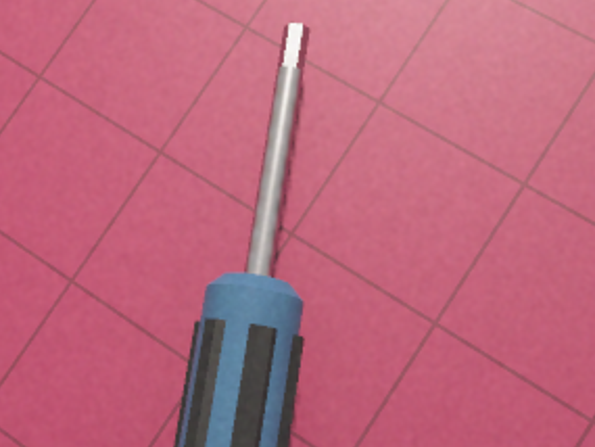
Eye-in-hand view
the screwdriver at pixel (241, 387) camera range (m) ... 0.199
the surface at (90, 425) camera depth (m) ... 0.219
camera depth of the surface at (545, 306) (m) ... 0.221
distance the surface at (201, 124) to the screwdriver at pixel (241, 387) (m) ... 0.063
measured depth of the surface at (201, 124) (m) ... 0.233
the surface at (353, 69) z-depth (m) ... 0.234
